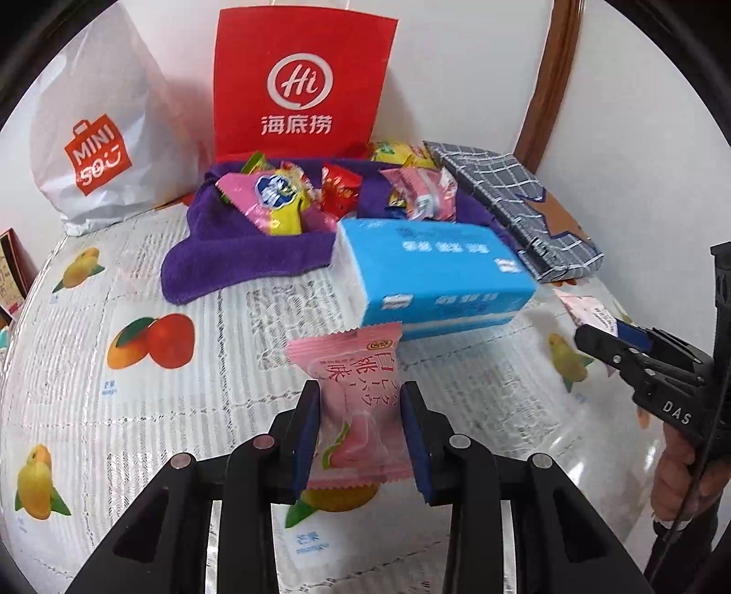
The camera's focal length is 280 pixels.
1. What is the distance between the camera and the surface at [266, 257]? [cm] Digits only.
21.7
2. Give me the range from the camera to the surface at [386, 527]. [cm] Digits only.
12.2
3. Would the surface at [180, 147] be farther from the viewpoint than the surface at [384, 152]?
Nope
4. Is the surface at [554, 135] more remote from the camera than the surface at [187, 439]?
Yep
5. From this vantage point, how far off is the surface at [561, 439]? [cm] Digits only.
16.7
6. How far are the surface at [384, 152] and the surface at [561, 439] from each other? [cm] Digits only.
44.8
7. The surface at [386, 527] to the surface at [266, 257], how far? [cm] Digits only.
21.0
